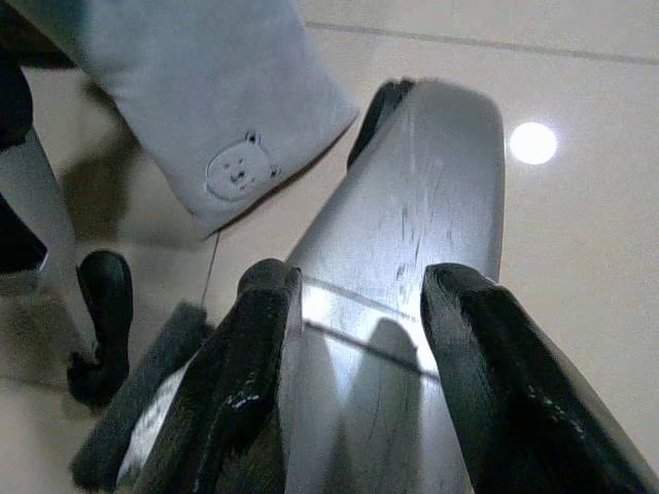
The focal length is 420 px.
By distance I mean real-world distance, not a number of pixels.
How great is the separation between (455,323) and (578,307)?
1.698 ft

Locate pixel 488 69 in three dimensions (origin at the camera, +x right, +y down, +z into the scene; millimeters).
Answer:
(228, -249, 596)

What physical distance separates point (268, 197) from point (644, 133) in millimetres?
514

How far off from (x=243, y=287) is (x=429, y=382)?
0.205 feet

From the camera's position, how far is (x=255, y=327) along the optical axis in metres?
0.071

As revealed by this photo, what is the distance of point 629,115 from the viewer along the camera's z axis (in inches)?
22.58

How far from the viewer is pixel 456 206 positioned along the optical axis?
0.505 ft

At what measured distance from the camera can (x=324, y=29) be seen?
613mm

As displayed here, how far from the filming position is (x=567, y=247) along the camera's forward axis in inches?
20.88

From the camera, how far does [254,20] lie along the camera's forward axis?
413 mm

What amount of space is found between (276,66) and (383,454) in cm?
42.6

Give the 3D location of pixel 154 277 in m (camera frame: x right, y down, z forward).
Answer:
(-0.220, 0.042, 0.532)

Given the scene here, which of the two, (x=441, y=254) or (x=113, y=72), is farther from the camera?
(x=113, y=72)

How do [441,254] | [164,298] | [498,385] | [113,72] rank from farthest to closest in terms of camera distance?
[164,298] > [113,72] > [441,254] > [498,385]

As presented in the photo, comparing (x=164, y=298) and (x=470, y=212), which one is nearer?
(x=470, y=212)

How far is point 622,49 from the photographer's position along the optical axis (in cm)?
59.9

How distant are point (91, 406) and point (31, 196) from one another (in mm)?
269

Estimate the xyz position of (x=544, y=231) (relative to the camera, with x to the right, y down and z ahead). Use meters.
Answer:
(0.276, -0.017, 0.536)

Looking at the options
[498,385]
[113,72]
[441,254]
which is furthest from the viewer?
[113,72]

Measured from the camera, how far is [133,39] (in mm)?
370

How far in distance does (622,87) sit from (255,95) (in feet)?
1.676

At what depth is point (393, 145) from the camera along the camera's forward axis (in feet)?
0.548

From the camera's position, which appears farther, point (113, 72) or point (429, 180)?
point (113, 72)
